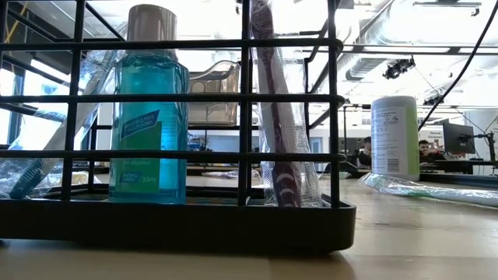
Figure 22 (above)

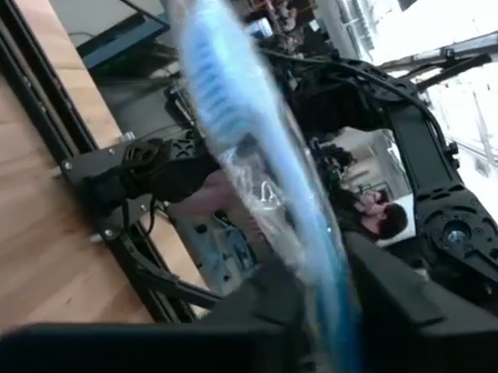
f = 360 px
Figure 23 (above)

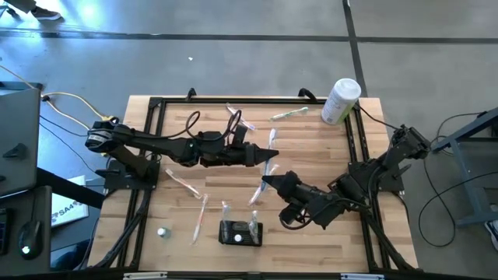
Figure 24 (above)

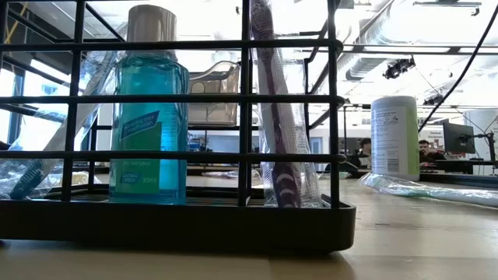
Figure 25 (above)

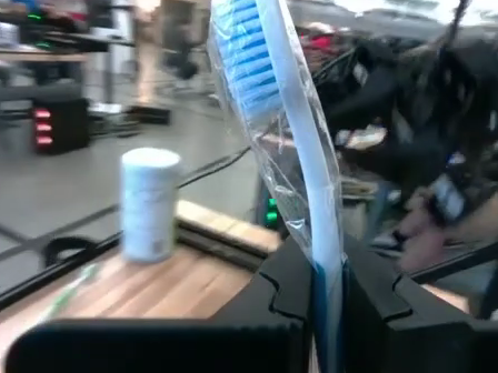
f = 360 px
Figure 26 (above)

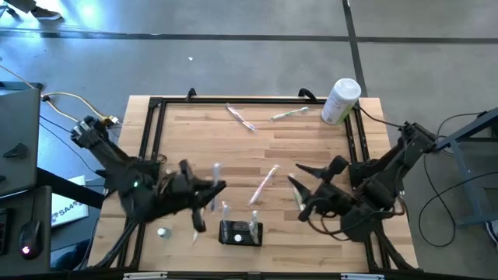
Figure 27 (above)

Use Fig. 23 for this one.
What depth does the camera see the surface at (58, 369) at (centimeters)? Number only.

3.9

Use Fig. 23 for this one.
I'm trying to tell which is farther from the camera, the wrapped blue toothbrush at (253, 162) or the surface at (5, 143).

surface at (5, 143)

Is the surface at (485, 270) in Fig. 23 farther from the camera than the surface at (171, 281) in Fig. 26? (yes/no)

no

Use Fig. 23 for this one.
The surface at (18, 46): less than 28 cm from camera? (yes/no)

no

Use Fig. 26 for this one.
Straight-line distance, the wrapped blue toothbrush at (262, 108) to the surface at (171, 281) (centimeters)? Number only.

69.5

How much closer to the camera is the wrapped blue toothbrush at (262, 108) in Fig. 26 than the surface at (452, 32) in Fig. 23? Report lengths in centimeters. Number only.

305.7

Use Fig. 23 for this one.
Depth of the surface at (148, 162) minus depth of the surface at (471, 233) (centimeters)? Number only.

26.6

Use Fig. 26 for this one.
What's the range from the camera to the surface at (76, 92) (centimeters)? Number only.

387.8

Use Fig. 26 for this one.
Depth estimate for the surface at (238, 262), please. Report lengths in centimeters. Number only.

79.6

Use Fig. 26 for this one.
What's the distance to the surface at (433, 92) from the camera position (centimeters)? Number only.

28.9

